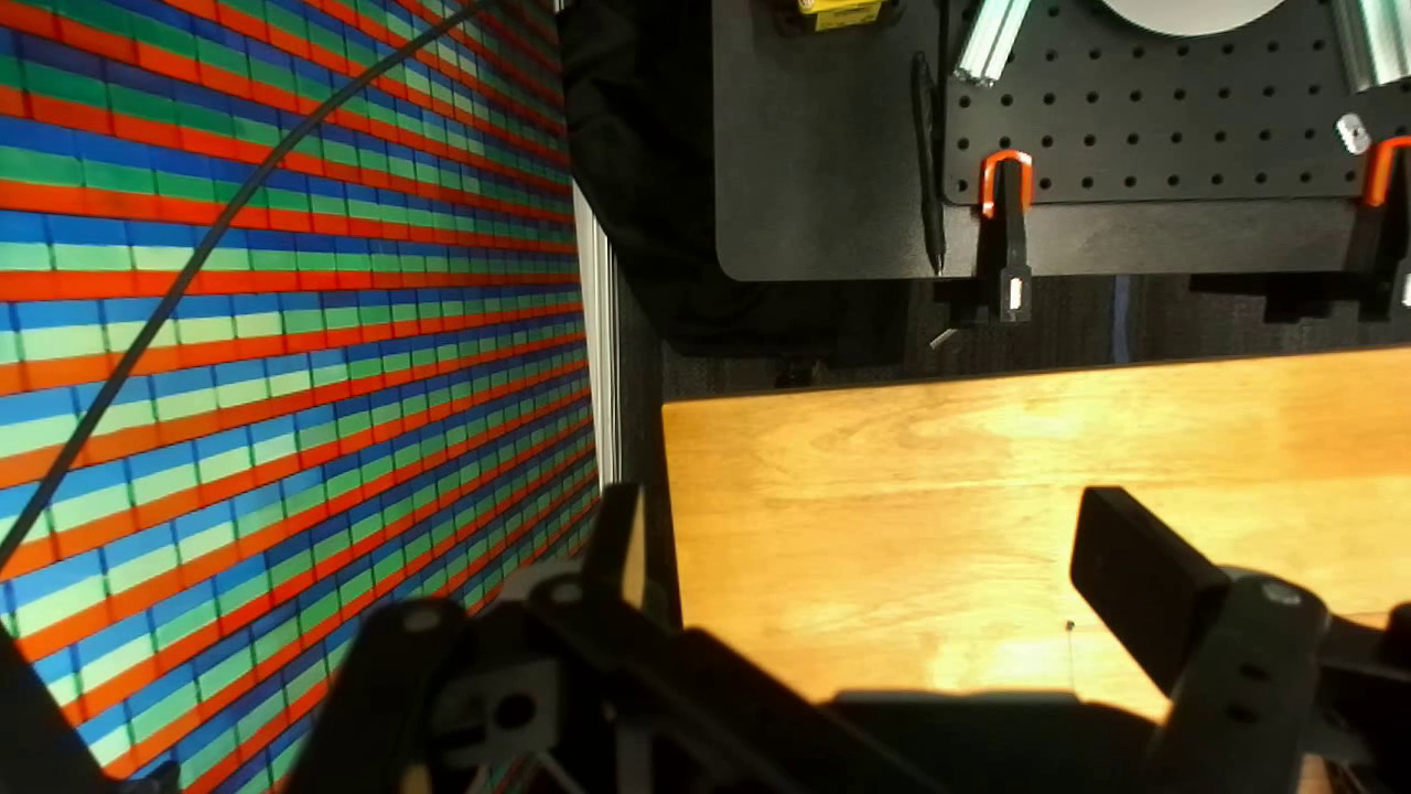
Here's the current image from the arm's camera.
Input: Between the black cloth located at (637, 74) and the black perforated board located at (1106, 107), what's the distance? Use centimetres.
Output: That's roughly 75.7 cm.
